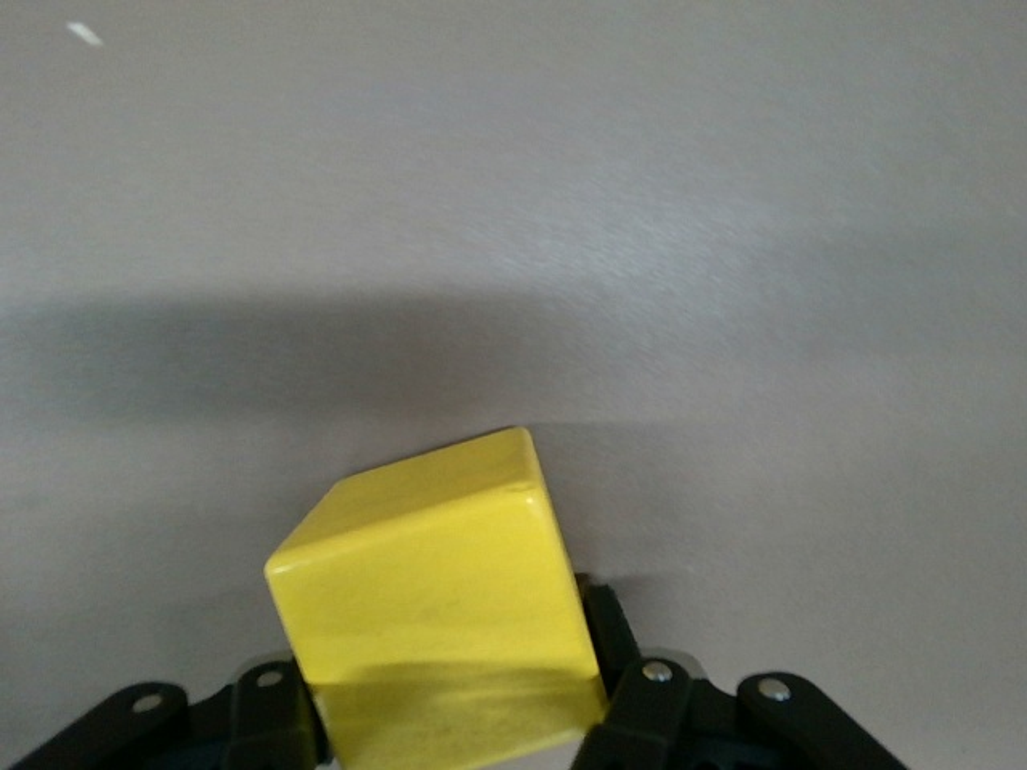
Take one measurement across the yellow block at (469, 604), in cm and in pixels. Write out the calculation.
Real span ~ 4.9 cm
Endpoints: (298, 657), (571, 574)
Span in pixels = sqrt((571 - 298)**2 + (657 - 574)**2) = 285 px
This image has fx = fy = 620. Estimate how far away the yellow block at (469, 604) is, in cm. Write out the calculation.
Distance = focal length * real span / span in pixels = 620 * 4.9 / 285 = 10.7 cm
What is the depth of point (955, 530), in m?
0.161
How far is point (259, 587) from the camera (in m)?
0.150
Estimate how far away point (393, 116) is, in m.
0.139
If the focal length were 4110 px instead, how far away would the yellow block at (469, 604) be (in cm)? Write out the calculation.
Distance = focal length * real span / span in pixels = 4110 * 4.9 / 285 = 70.7 cm
